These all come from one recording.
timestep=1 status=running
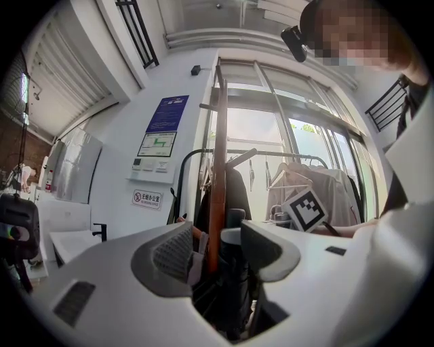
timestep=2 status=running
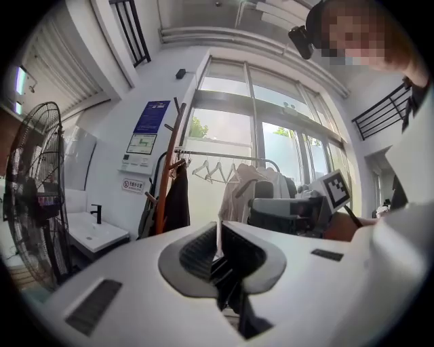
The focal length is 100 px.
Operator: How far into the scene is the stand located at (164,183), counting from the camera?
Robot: 429 mm
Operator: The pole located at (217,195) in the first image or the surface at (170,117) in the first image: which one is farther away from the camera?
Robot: the surface at (170,117) in the first image
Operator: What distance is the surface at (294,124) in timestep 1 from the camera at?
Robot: 1125 mm
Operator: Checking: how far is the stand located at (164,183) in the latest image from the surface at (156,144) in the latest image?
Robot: 595 mm
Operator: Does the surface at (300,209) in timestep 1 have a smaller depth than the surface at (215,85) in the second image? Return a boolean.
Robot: true
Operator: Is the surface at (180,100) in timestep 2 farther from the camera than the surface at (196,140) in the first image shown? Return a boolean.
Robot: true
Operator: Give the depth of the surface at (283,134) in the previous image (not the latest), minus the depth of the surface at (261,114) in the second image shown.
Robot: -356 mm
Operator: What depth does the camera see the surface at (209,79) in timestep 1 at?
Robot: 957 mm
